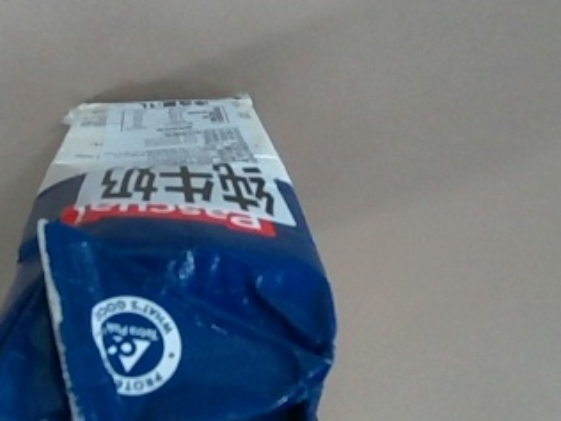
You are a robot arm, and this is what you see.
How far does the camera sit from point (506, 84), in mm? 313 millimetres
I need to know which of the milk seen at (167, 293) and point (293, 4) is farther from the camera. point (293, 4)
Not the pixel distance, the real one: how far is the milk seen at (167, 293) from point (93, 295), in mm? 13 millimetres
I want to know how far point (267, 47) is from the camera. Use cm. 28 centimetres
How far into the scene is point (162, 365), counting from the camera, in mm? 116 millimetres
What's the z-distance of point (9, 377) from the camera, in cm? 11 centimetres
